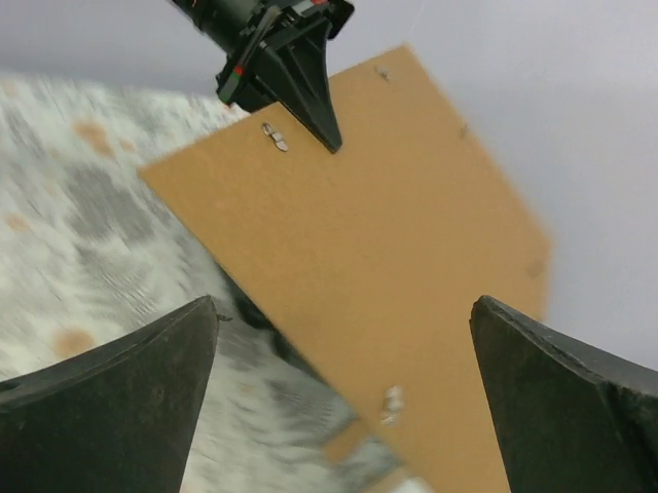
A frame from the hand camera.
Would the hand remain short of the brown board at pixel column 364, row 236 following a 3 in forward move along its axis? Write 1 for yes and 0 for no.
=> 1
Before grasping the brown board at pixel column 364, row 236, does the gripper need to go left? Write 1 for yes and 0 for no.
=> 0
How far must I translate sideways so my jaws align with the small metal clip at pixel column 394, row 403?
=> Right by 2.9 cm
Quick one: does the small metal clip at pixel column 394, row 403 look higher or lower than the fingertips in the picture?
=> Lower
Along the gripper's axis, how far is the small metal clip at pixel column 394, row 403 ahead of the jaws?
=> 1.6 cm
